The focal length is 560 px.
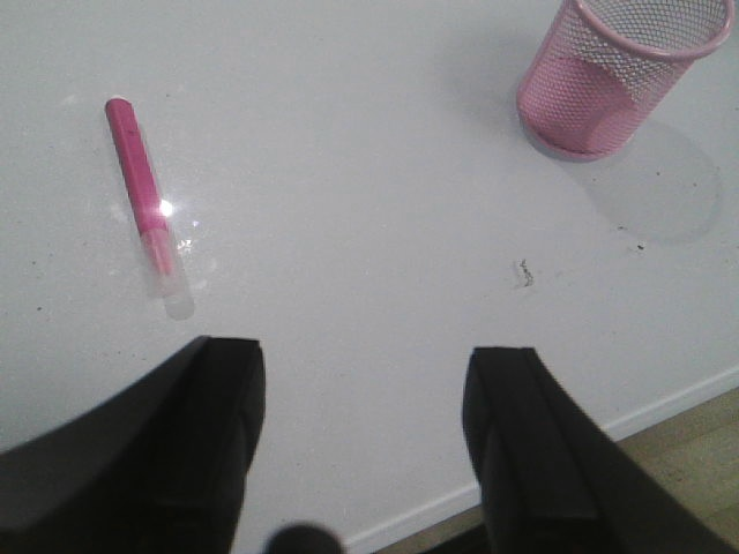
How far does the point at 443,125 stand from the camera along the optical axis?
1.231ft

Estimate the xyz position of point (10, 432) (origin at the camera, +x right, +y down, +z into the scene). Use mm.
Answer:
(-175, 88, 278)

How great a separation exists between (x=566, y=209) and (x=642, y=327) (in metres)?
0.083

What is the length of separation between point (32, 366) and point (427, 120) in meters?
0.269

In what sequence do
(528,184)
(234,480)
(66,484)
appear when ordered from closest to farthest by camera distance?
(66,484) < (234,480) < (528,184)

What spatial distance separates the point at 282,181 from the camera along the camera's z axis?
348 millimetres

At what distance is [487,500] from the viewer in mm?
95

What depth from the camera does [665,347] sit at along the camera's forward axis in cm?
32.5

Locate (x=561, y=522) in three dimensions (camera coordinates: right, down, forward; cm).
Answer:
(2.5, 3.5, 7.3)

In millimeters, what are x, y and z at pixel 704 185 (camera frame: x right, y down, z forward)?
(218, -43, 373)

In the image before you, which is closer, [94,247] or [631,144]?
[94,247]

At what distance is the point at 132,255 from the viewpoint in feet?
1.052

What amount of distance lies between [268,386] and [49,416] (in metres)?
0.107

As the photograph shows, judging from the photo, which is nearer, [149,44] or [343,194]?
[343,194]

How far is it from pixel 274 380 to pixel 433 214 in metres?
0.137

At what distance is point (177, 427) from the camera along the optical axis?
0.089 metres

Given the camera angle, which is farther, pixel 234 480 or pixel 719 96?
pixel 719 96

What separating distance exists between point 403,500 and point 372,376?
62 mm

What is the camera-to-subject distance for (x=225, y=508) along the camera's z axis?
0.278 ft

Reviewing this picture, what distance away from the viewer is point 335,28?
1.314 ft

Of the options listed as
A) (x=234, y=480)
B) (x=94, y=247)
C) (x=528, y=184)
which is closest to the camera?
(x=234, y=480)

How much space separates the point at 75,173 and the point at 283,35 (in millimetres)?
164

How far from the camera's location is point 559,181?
364mm
